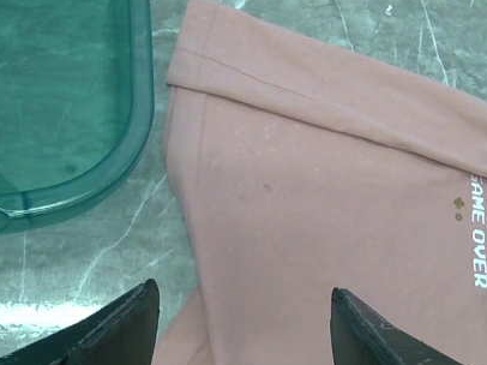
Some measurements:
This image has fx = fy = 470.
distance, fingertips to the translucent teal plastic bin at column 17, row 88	31 cm.
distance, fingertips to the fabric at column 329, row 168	28 cm.
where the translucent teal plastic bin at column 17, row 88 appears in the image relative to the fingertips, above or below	Above.
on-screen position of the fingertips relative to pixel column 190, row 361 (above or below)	Above.
